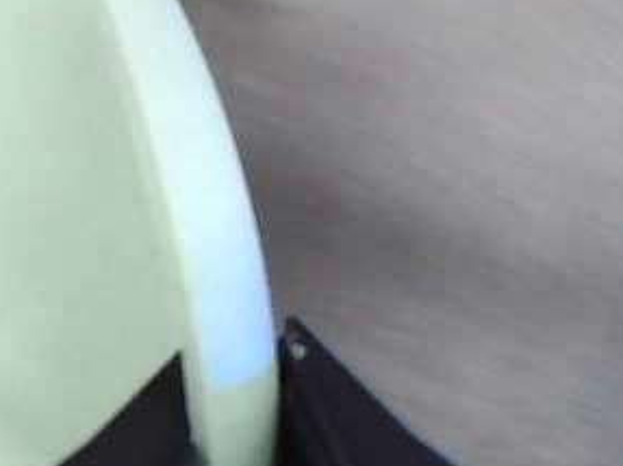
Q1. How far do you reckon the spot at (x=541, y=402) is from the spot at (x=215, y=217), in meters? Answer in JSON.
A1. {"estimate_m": 0.213}

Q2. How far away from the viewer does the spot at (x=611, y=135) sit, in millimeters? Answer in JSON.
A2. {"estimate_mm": 307}

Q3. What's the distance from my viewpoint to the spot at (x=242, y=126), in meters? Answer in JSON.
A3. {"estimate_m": 0.339}

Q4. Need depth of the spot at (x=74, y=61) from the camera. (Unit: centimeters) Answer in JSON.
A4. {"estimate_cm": 16.1}

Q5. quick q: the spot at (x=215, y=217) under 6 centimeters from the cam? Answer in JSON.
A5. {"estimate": false}

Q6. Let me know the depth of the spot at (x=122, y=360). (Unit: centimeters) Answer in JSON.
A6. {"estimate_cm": 16.5}

